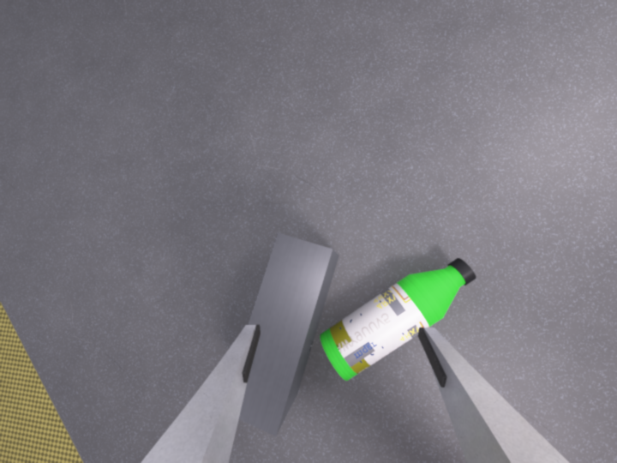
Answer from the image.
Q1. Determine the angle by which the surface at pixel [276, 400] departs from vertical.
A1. Roughly 90 degrees

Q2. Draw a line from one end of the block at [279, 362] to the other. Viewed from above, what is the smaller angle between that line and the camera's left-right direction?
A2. Roughly 72 degrees

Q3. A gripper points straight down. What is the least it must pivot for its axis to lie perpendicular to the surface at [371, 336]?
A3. Roughly 2 degrees

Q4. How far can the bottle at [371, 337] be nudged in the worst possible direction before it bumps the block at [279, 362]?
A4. Roughly 8 mm

